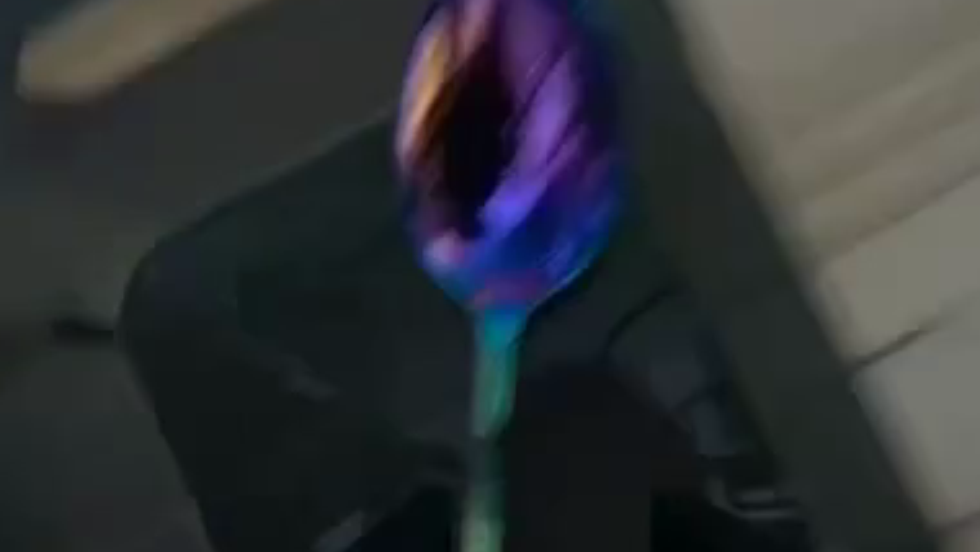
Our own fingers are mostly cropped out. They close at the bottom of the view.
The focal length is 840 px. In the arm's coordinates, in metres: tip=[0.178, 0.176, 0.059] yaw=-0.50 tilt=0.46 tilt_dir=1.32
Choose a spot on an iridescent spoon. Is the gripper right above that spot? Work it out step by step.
Iridescent spoon: at (509, 109)
Where the gripper would land: (580, 509)
Offset right in the image ≈ -0.010 m
Offset up in the image ≈ 0.071 m
Image right, in the arm's axes = (cos(yaw), sin(yaw)) = (cos(-0.50), sin(-0.50)) = (0.878, -0.479)
Image up, in the arm's axes = (-sin(yaw), cos(yaw)) = (0.479, 0.878)
Move = offset right × image right + offset up × image up = -0.010 × (0.878, -0.479) + 0.071 × (0.479, 0.878) = (0.025, 0.067) m
Goal = tip + move = (0.178, 0.176) + (0.025, 0.067) = (0.203, 0.243) m
Length of the move = √(0.025² + 0.067²) = 0.072 m
Lined up (within 0.02 m)? 0.072 ≥ 0.02, so no
